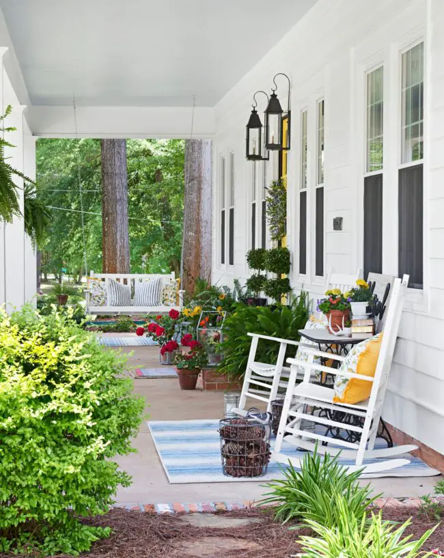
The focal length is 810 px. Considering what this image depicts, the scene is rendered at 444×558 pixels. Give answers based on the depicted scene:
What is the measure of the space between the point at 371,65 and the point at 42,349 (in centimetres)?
380

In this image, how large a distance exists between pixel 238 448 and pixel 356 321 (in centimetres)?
117

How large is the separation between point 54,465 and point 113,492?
38cm

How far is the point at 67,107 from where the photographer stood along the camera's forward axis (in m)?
12.5

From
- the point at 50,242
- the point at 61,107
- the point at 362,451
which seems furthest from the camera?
the point at 50,242

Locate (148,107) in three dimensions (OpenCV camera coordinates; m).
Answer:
(-1.14, -2.65, 12.57)

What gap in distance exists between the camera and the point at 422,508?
3.71 meters

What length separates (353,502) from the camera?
3.23m

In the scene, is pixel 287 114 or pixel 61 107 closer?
pixel 287 114

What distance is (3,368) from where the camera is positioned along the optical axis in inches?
117

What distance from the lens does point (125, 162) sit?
17.5m

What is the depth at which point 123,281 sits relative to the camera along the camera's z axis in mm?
14336

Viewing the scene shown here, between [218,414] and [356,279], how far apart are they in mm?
1546

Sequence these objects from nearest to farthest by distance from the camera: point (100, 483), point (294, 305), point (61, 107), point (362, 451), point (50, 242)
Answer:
point (100, 483) → point (362, 451) → point (294, 305) → point (61, 107) → point (50, 242)

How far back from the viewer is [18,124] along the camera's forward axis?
30.9ft

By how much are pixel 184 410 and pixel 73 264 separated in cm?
1712

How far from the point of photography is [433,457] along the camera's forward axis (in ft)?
15.4

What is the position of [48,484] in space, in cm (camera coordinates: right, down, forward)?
(-60, 72, 283)

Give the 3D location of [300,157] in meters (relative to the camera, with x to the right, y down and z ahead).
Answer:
(0.76, -1.17, 7.85)

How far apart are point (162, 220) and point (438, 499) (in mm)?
19615

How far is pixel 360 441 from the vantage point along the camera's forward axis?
4.51 meters

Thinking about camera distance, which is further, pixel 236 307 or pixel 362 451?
pixel 236 307

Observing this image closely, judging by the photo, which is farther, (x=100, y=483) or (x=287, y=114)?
(x=287, y=114)
